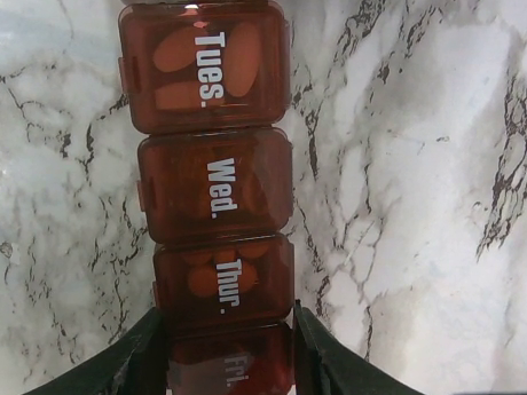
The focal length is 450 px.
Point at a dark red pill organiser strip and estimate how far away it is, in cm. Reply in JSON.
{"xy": [205, 49], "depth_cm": 10.3}
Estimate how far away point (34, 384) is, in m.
0.154
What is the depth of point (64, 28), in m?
0.117
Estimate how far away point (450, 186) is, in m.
0.156
